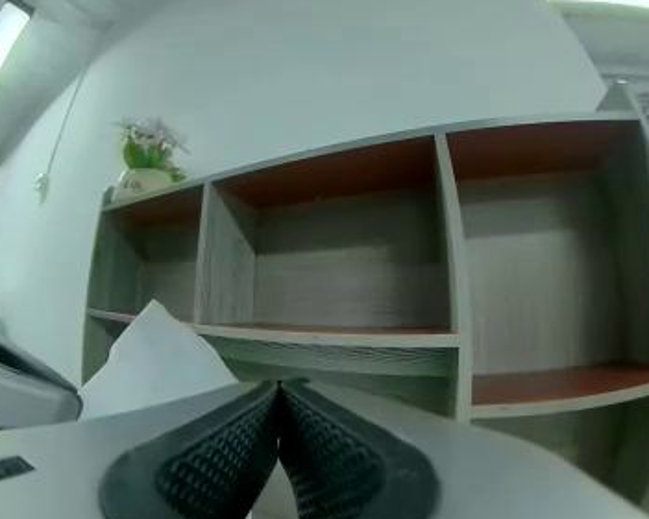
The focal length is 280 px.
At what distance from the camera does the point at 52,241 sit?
0.799 m

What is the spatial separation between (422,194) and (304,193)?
178 millimetres

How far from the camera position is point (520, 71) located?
381 mm

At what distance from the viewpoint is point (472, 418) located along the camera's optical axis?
22.5cm

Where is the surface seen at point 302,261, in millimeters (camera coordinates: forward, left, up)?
(445, 35, -3)

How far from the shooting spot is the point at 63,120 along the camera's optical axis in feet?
3.373

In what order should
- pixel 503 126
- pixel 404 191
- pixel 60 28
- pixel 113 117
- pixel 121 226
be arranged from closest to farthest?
pixel 503 126, pixel 404 191, pixel 121 226, pixel 113 117, pixel 60 28

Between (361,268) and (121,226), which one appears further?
(121,226)

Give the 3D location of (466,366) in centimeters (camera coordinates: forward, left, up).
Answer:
(23.7, -12.9, -9.7)

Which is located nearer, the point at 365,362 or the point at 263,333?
the point at 263,333

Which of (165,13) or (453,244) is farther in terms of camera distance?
(165,13)

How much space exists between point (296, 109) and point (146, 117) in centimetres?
54.8

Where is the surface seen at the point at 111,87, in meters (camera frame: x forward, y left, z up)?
(0.856, 0.893, 0.738)

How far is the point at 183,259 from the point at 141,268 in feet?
0.440

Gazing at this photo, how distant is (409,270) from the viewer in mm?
392

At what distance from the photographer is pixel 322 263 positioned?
43.3cm

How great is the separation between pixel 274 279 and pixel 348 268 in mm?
125

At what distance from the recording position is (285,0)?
595 millimetres

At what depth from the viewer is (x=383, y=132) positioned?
0.441 m

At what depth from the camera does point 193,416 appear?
0.227 ft

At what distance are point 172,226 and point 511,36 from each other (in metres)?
0.786

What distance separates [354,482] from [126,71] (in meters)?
1.414

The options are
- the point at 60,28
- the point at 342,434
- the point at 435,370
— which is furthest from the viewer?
the point at 60,28
